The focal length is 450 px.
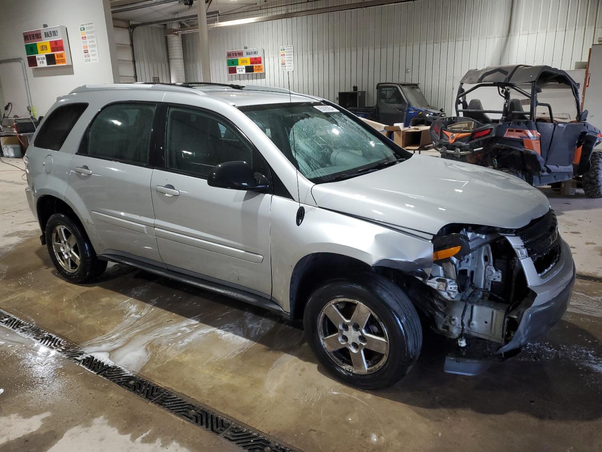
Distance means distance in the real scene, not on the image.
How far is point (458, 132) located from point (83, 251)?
510cm

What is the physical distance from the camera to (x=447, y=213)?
218cm

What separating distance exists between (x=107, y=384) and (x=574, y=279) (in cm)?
265

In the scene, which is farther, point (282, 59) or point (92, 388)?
point (282, 59)

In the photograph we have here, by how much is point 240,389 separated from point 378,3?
472 inches

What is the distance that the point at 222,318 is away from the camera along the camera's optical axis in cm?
325

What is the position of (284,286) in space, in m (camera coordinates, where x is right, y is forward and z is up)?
(-0.09, 2.54, -0.34)

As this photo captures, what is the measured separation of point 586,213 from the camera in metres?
5.81

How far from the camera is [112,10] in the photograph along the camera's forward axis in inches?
568

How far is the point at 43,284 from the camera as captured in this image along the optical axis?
3951 millimetres

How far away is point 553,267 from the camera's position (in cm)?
236

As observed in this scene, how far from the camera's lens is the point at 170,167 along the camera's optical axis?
293 cm

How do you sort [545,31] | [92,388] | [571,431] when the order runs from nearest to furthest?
[571,431] → [92,388] → [545,31]

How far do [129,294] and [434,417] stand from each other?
2551 millimetres

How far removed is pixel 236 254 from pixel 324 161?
30.1 inches

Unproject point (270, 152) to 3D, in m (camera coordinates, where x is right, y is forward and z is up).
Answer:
(-0.17, 2.53, 0.41)

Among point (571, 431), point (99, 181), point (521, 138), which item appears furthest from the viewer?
point (521, 138)

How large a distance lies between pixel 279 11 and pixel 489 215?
50.4 feet

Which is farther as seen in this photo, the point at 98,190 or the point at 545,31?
the point at 545,31

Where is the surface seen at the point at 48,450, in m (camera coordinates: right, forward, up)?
(-1.18, 2.10, -1.05)

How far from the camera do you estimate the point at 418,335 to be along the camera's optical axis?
7.38ft

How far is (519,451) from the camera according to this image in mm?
2010

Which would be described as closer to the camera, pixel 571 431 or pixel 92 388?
pixel 571 431
